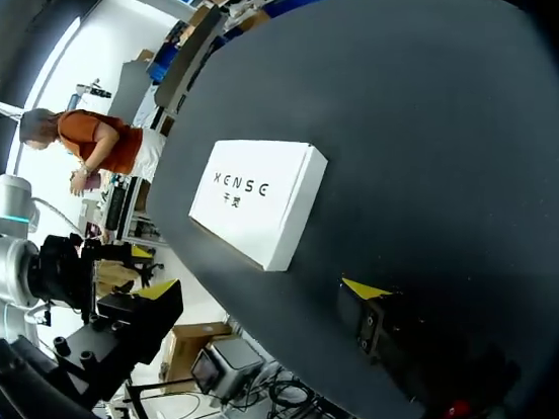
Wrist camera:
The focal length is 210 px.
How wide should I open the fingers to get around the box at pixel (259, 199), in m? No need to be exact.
0.13
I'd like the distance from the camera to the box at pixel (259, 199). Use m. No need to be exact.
0.24
